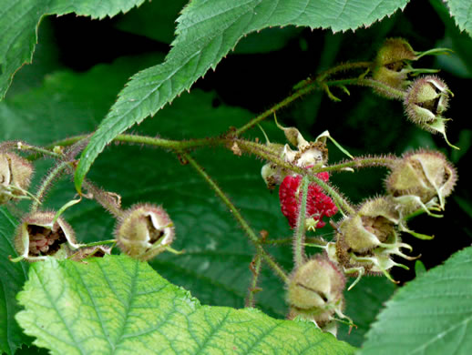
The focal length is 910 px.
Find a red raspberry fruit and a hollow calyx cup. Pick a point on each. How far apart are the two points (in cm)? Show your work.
Red raspberry fruit: at (312, 200), depth ≈ 20.7 cm
Hollow calyx cup: at (370, 238), depth ≈ 18.1 cm
Offset in the image plane ≈ 1.2 cm
Depth offset = 20.7 − 18.1 = 2.6 cm
Straight-line distance = √(offset in the image plane² + depth offset²) = √(1.2² + 2.6²) = 2.9 cm
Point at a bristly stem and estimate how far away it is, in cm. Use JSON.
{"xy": [238, 218], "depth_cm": 21.2}
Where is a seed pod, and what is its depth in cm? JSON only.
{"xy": [316, 290], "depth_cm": 17.8}
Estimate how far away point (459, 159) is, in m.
0.267
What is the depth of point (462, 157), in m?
0.267
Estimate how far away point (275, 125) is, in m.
0.279
